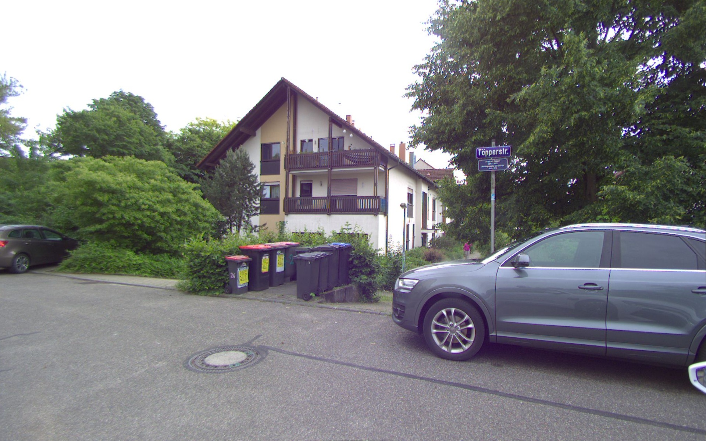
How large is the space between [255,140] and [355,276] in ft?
66.5

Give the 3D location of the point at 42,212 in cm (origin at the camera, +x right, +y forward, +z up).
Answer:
(-1426, 1645, 46)

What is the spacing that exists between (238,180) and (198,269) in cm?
1208

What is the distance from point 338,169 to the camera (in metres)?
23.9

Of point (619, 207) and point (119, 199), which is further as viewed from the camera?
point (119, 199)

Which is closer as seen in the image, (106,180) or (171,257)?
(106,180)

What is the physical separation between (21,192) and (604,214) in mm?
24600

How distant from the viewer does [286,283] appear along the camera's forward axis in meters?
9.36

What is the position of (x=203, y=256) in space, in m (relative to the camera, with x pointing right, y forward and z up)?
(-3.67, 8.76, -0.77)

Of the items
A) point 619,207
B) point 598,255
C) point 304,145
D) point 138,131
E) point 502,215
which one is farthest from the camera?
point 138,131

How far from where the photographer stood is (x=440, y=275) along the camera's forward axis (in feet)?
14.0

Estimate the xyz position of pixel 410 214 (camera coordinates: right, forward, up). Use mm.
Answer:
(4470, 29801, 675)

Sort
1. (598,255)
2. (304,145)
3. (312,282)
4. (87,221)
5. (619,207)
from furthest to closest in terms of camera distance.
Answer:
(304,145), (87,221), (312,282), (619,207), (598,255)

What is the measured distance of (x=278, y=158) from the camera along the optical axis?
2595cm

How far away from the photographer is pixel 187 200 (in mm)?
15020

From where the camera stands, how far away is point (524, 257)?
151 inches

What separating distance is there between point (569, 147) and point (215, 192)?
16.7 meters

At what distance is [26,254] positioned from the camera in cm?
1185

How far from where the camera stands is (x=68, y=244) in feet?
45.4

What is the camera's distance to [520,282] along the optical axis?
3.91 m

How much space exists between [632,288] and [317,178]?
2223 centimetres

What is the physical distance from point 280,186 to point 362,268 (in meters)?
17.7

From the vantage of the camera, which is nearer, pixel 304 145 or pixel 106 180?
pixel 106 180
